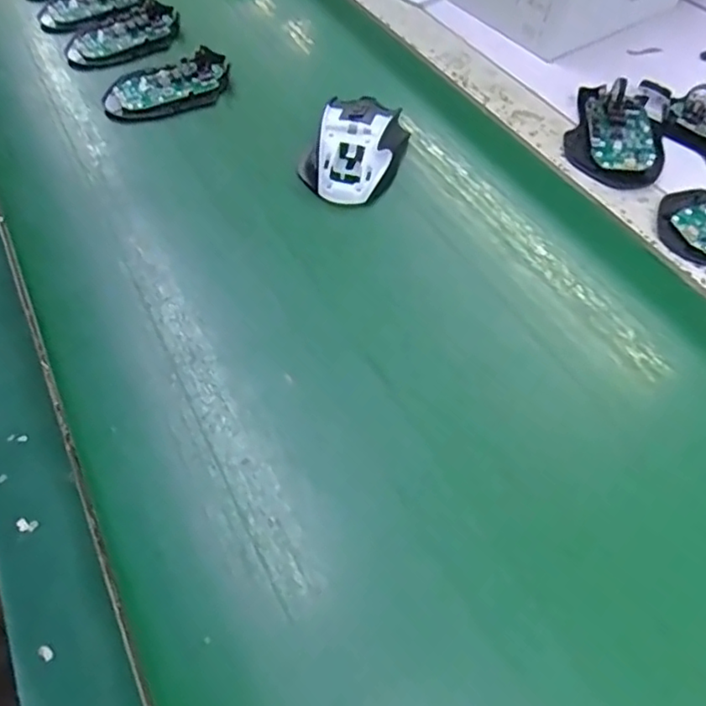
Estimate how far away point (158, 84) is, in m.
0.549
